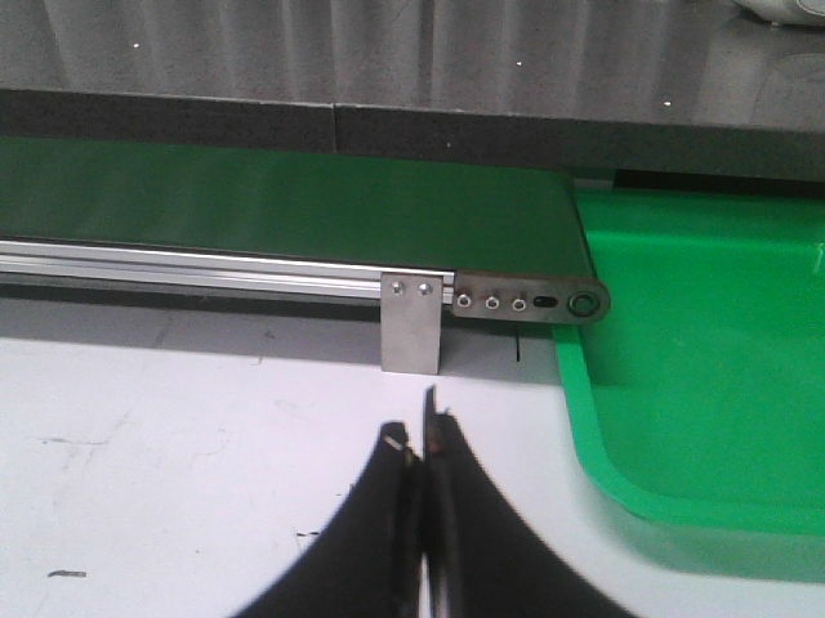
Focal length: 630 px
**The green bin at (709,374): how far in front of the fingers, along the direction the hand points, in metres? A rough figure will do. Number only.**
0.24

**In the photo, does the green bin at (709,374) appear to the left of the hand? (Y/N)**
N.

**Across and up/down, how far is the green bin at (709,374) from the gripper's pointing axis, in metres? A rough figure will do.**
right 0.17 and down 0.10

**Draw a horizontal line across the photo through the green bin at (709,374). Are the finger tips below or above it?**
Below.

